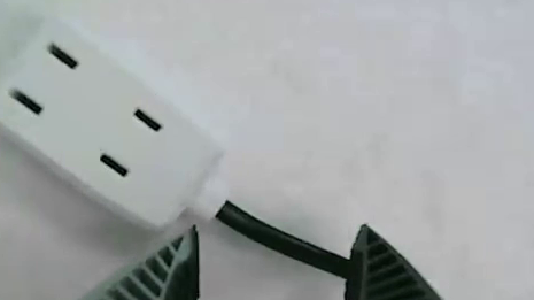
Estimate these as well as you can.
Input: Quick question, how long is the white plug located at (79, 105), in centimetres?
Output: around 5.7 cm
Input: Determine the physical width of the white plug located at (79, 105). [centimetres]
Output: around 2.8 cm
